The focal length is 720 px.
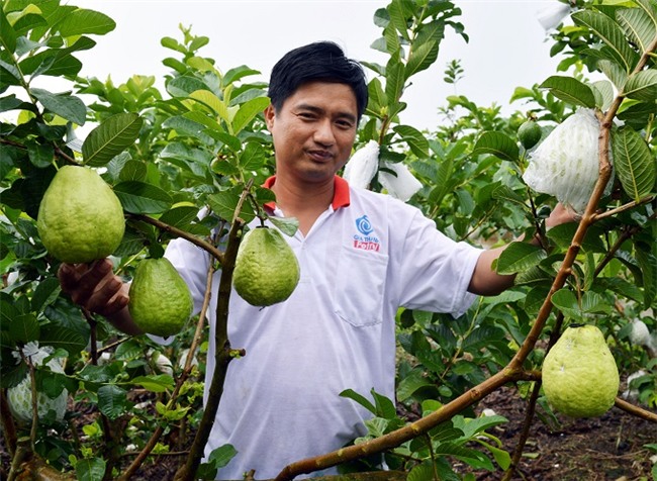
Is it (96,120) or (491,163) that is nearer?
(491,163)

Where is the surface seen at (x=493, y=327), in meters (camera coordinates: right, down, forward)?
(0.43, 0.23, 1.86)

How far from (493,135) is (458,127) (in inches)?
110

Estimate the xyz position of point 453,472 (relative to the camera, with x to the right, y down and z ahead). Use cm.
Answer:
(20, 38, 116)

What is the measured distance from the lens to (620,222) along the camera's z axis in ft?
3.70

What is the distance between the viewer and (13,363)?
1186mm

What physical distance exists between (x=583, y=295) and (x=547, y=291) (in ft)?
0.90

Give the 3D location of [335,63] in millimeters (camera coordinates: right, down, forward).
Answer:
(15, -411, 1658)

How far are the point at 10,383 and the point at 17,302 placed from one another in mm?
135

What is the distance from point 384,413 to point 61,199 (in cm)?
64

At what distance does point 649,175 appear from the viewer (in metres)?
0.96

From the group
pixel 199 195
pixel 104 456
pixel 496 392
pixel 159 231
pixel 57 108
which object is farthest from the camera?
pixel 496 392

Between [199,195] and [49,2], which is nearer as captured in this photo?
[49,2]

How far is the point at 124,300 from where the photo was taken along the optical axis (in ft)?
4.16

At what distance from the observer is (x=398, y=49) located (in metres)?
1.96

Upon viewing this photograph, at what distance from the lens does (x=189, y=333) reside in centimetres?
263

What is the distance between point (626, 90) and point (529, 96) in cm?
161

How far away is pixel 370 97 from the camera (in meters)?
2.01

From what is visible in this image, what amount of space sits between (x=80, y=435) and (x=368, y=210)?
1.86m

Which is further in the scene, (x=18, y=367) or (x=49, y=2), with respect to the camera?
(x=18, y=367)

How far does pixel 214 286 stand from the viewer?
5.61ft

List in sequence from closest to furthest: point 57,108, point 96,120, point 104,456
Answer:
point 57,108, point 104,456, point 96,120

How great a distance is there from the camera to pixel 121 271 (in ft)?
5.92
